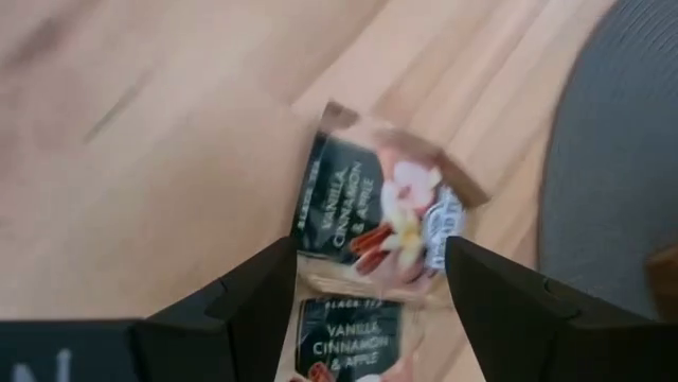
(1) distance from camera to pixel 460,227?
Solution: 5.4 inches.
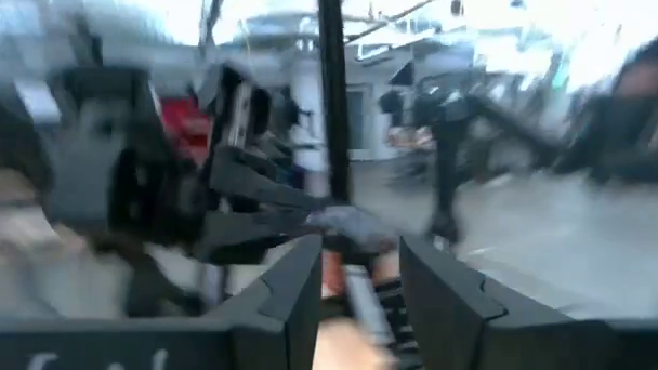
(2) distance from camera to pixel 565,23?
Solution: 146.9 inches.
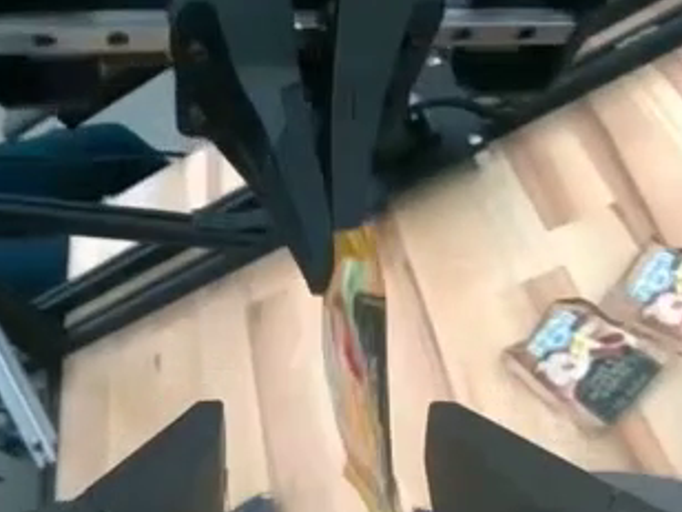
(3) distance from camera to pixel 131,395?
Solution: 22.9 inches.
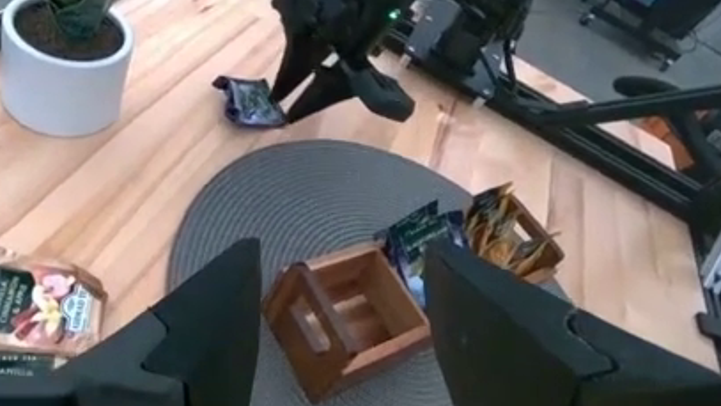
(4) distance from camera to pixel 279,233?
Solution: 18.3 inches.
